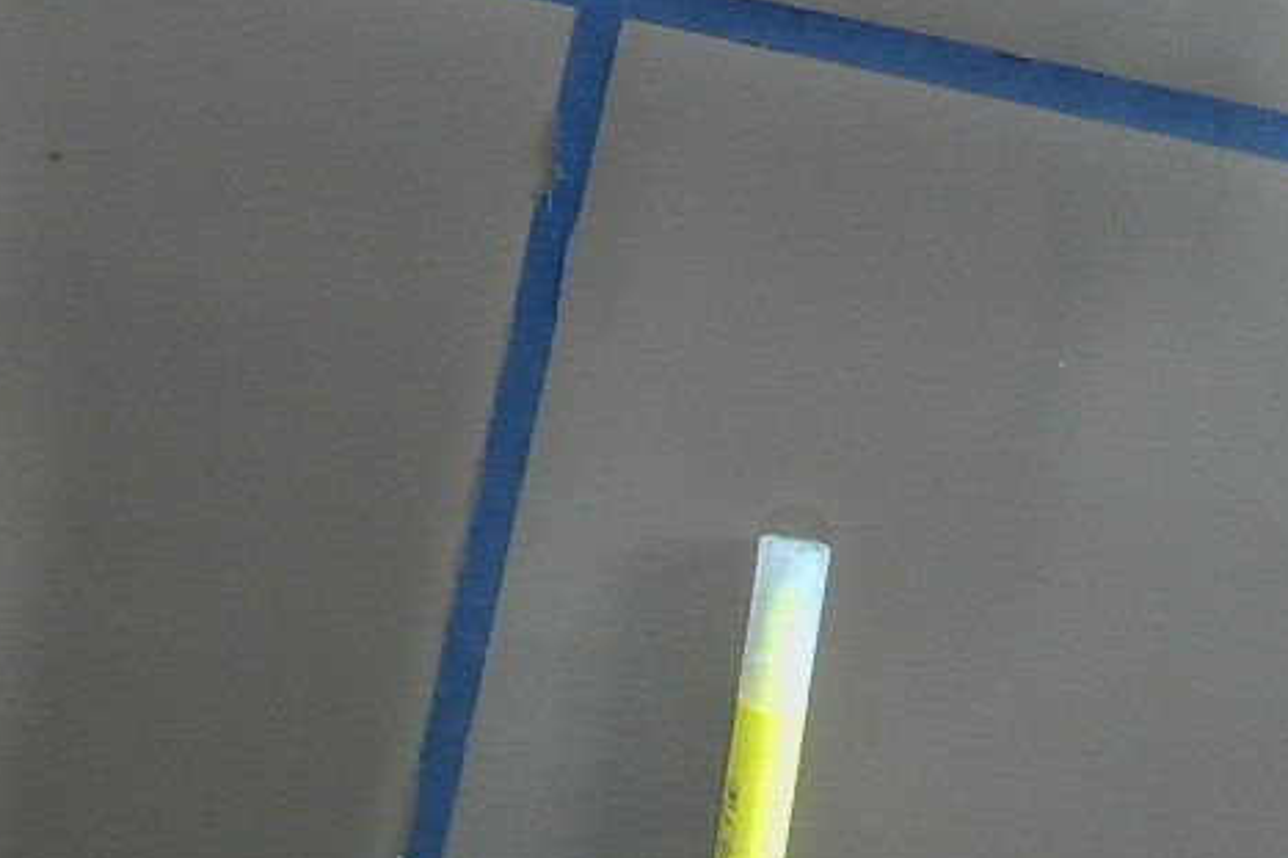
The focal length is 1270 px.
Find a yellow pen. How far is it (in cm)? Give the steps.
Pixel: (792, 564)
Edge pixels: (730, 758), (795, 768)
Apparent size = √((795 - 730)² + (768 - 758)²) = 66 px
Actual size ≈ 1.4 cm
Distance from the camera = focal length × actual size / apparent size = 1270 × 1.4 / 66 = 26.9 cm
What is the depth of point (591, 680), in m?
0.286
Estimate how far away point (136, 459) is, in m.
0.282
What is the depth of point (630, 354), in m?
0.281
